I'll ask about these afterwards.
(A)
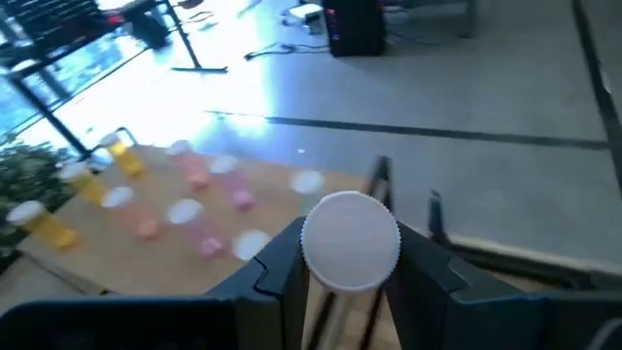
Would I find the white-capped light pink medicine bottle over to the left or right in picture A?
left
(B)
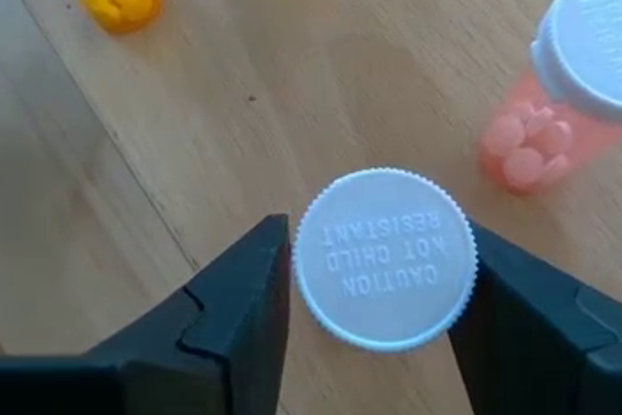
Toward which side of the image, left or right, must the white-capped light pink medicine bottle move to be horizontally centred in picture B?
left
